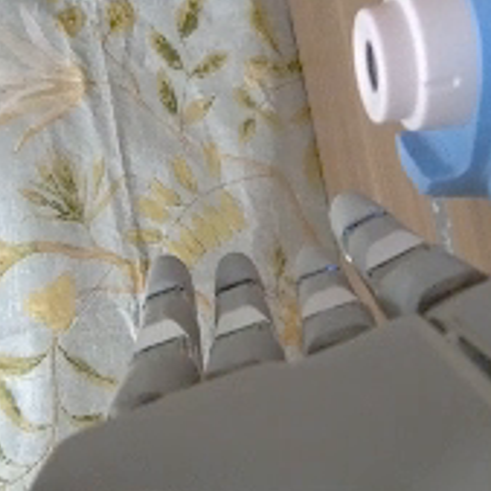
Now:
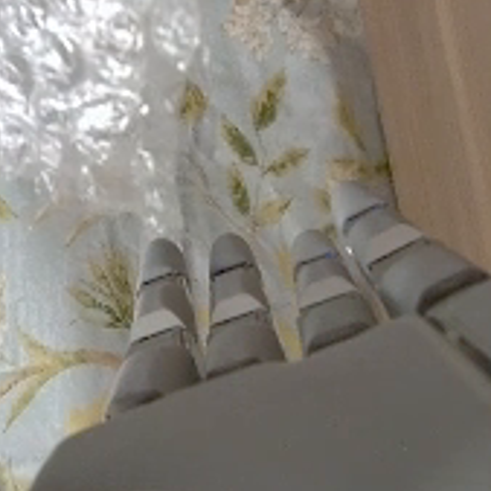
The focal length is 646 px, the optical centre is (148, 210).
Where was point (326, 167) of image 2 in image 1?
[244, 67]
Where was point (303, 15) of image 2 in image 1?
out of view
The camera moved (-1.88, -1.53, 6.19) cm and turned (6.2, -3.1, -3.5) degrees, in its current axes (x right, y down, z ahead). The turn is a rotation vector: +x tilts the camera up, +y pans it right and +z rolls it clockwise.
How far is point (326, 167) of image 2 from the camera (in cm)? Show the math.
In image 1: (244, 67)
Lens distortion: small, but non-square pixels can throw off triangulation
Depth by eye ≈ 48.5 cm
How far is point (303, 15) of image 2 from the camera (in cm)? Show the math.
In image 1: out of view, so can't triangulate
Depth by eye ≈ 52.2 cm
